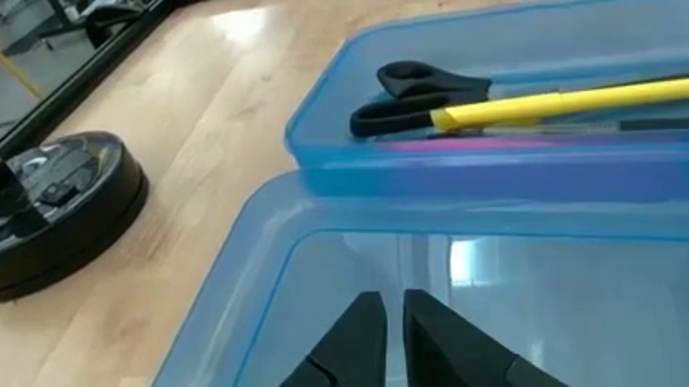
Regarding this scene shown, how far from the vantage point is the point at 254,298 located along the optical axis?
9.29 inches

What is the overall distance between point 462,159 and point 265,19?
1.312 feet

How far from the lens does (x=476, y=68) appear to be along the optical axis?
34.6 cm

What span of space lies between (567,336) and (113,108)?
439mm

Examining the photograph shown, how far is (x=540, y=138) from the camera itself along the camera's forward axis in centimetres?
22.8

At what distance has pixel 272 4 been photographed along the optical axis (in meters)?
0.610

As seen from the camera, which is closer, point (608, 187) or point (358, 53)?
point (608, 187)

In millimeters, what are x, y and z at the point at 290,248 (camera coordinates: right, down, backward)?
(-25, 26, -252)

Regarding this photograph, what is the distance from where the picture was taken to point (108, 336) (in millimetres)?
253

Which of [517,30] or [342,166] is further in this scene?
[517,30]

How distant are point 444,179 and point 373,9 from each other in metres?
0.308

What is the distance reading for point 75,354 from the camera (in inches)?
9.82

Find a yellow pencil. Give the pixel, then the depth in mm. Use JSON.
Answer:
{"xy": [582, 96], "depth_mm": 278}

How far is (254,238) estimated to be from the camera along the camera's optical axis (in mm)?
249

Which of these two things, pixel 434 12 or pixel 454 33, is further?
pixel 434 12

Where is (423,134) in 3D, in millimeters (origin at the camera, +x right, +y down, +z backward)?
(45, -33, -308)

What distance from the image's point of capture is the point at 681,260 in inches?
7.73

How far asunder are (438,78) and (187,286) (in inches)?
7.55
